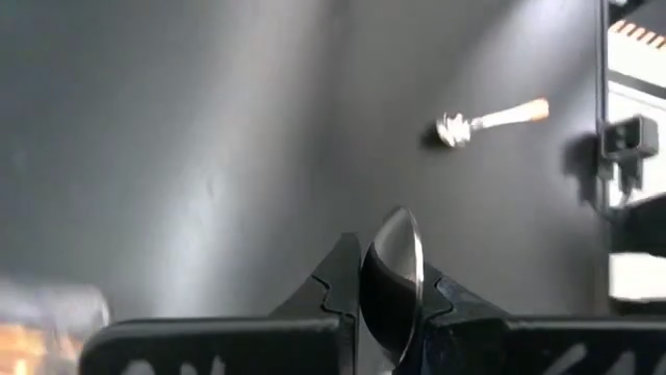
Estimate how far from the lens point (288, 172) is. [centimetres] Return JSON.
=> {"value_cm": 33.4}
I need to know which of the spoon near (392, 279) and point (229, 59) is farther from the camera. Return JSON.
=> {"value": "point (229, 59)"}
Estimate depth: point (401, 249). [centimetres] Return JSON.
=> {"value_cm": 8.4}
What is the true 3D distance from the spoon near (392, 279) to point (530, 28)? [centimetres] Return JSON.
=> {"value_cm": 50.8}
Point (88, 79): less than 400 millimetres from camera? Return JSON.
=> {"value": true}
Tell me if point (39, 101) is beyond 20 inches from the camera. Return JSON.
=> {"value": false}
